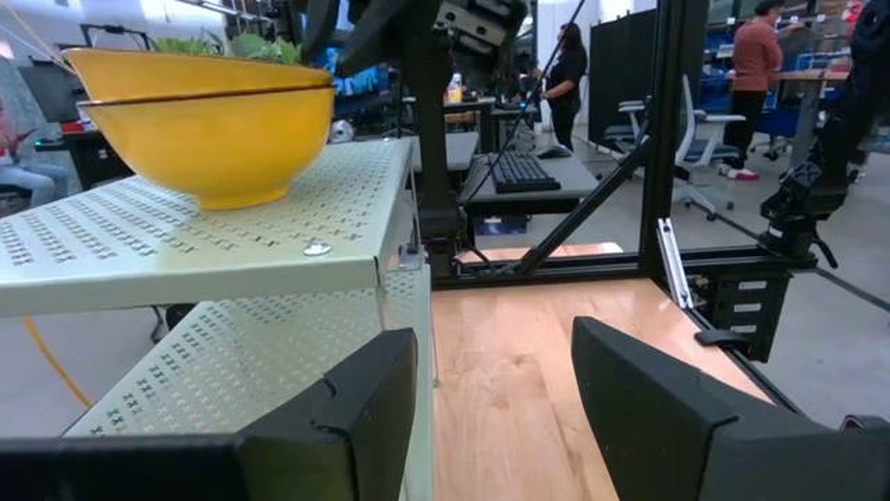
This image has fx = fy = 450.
Prompt: my fingertips and the bowl located at (224, 145), less than 10 inches apart?
Response: yes

